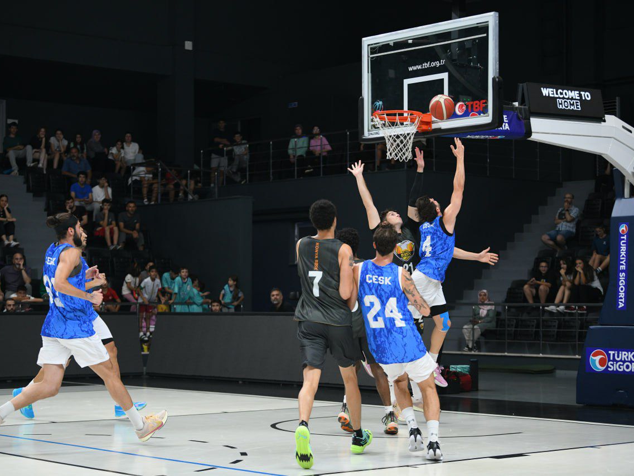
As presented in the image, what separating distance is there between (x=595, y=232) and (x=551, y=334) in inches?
103

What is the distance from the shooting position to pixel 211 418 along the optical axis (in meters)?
10.3

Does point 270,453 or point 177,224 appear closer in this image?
point 270,453

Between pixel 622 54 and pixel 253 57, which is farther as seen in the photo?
pixel 253 57

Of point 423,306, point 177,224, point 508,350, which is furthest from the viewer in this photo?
point 177,224

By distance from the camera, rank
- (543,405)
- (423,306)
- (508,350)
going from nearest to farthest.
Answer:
(423,306)
(543,405)
(508,350)

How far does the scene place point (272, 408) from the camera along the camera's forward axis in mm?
11315

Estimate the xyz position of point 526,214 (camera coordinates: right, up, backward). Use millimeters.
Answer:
(5227, 584, -23100)

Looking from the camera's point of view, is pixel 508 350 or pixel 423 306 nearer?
pixel 423 306

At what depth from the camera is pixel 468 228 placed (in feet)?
71.5

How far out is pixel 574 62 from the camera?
24.2 meters

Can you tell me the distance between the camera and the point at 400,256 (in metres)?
10.0

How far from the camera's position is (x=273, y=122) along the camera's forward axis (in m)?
28.7

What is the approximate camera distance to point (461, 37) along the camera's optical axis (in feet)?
37.0

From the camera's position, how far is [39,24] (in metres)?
24.7

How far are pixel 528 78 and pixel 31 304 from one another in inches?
573

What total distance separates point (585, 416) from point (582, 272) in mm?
8407

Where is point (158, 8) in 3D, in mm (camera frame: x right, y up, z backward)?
(-4573, 6633, -26643)

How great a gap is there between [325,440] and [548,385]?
291 inches

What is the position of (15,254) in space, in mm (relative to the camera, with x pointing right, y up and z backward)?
(-6171, -342, -18846)

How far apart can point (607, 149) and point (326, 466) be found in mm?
6139

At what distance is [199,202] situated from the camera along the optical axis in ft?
75.8

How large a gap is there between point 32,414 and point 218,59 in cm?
1891
